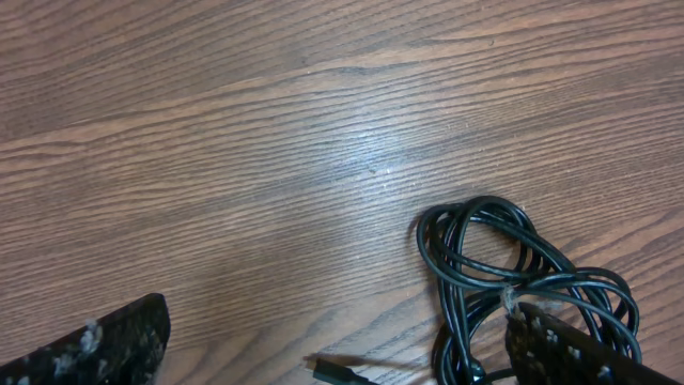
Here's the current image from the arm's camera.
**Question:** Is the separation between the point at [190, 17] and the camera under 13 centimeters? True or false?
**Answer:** False

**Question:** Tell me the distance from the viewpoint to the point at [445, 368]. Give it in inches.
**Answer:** About 8.6 inches.

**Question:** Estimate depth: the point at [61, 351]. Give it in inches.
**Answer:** Approximately 2.4 inches.

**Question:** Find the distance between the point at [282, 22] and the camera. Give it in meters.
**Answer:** The point at [282, 22] sits about 0.242 meters away.

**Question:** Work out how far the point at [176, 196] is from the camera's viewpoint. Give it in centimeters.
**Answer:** It's about 23.0 centimeters away.

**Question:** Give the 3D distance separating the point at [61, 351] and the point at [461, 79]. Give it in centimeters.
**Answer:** Best guess: 25.2 centimeters.

